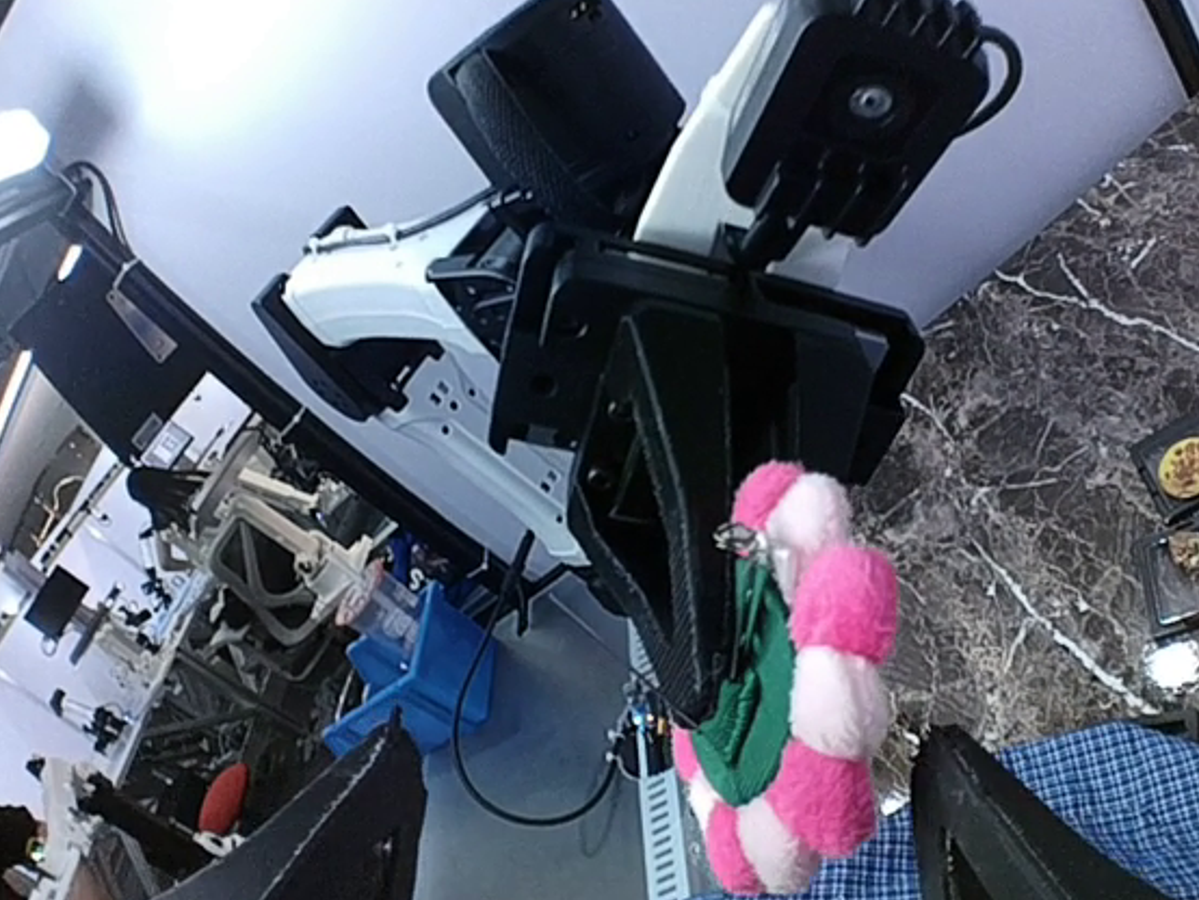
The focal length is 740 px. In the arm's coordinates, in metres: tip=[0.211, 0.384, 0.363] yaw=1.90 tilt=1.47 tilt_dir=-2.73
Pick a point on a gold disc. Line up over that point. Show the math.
Gold disc: pixel (1191, 466)
Spot straight below the gripper: (742, 808)
Gap right in the image ≈ 0.165 m
Gap up in the image ≈ 0.253 m
Image right, in the arm's axes = (cos(yaw), sin(yaw)) = (cos(1.90), sin(1.90)) = (-0.323, 0.946)
Image up, in the arm's axes = (-sin(yaw), cos(yaw)) = (-0.946, -0.323)
Move = gap right × image right + gap up × image up = 0.165 × (-0.323, 0.946) + 0.253 × (-0.946, -0.323) = (-0.293, 0.074) m
New position = tip + move = (0.211, 0.384) + (-0.293, 0.074) = (-0.082, 0.458) m
Distance to move = √((-0.293)² + 0.074²) = 0.302 m
Lined up to begin with (within 0.02 m)? 0.302 ≥ 0.02, so no
